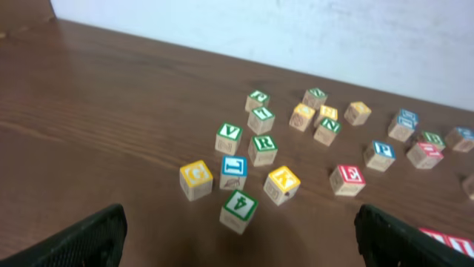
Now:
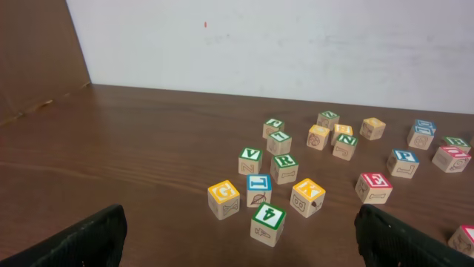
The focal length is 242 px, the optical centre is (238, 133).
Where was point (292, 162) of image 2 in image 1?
[272, 146]
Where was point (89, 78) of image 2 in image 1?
[53, 10]
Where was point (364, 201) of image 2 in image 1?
[335, 192]
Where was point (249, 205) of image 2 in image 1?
[222, 187]
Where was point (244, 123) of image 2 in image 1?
[228, 90]
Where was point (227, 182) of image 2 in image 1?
[201, 162]
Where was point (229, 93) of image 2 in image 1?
[216, 52]
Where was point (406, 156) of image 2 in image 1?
[385, 150]
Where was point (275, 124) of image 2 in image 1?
[259, 98]
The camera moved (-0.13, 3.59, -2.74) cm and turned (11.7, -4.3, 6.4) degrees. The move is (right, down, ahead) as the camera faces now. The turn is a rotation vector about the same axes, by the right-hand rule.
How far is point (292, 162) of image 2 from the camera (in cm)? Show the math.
Same point in image 1: (272, 146)
Lens distortion: small
Without the rotation = (272, 146) rotated by (-11.7, 4.3, -6.4) degrees = (296, 192)
Disparity in y = 192 − 162 = 30 px
Pixels from centre = 192 − 133 = 59 px
Depth = (focal length × move down − pixels from centre × move ahead) ÷ disparity = (242 × 3.59 − 59 × (-2.74)) ÷ 30 = (868.78 − (-161.66)) ÷ 30 = 1030.44 ÷ 30 = 34.3 cm
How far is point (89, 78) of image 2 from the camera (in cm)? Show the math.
Same point in image 1: (53, 10)
Lens distortion: small
Without the rotation = (53, 10) rotated by (-11.7, 4.3, -6.4) degrees = (83, 89)
Disparity in y = 89 − 78 = 11 px
Pixels from centre = 89 − 133 = -44 px
Depth = (focal length × move down − pixels from centre × move ahead) ÷ disparity = (242 × 3.59 − (-44) × (-2.74)) ÷ 11 = (868.78 − 120.56) ÷ 11 = 748.22 ÷ 11 = 68.0 cm
